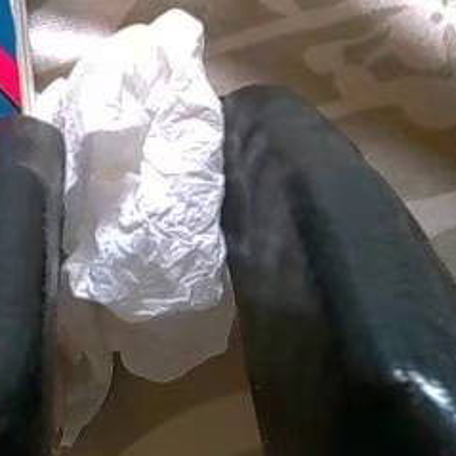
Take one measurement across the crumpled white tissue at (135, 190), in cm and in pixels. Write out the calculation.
Real size ≈ 5.4 cm
Opposite edges: (124, 28), (148, 379)
Size in the image = √((148 - 124)² + (379 - 28)²) = 352 px
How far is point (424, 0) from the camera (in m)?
0.112
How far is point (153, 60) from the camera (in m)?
0.115
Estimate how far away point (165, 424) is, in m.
0.115
